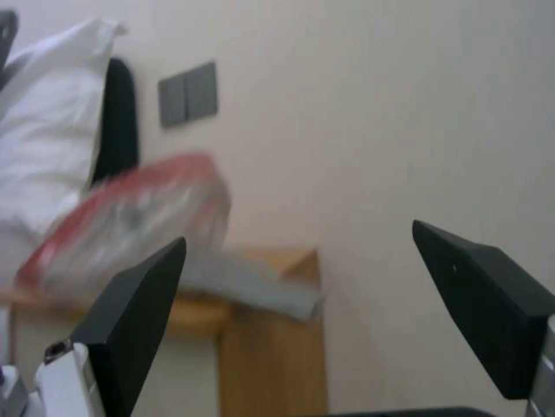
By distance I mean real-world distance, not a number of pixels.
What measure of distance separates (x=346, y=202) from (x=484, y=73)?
10.49 inches

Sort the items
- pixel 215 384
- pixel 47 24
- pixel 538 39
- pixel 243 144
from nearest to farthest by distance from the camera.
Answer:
pixel 215 384 < pixel 538 39 < pixel 243 144 < pixel 47 24

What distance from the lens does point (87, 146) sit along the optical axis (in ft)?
2.14

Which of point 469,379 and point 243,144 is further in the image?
point 243,144

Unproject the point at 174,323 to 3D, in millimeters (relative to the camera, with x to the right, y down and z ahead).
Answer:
(-96, 79, 259)

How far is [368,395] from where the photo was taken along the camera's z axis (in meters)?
0.53

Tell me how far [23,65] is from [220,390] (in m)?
0.72

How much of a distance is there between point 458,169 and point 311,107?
0.891ft

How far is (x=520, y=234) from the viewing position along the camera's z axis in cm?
42.5

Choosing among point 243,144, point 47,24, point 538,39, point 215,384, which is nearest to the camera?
point 215,384

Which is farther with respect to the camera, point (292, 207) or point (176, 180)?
point (292, 207)

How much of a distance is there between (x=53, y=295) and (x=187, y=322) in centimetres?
14.6

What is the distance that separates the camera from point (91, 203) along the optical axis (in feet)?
0.88

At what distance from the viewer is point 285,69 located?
1.900ft

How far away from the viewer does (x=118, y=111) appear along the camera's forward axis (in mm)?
718

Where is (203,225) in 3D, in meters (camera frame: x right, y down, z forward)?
(-0.089, 0.014, 0.336)

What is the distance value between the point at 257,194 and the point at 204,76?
250mm

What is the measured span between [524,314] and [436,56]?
49.6cm

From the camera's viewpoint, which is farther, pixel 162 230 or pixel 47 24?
pixel 47 24

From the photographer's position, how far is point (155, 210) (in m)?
0.28

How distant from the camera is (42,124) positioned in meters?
0.59

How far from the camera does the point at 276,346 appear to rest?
0.36 m

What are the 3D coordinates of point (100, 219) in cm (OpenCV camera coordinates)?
(-16.6, 0.7, 26.0)
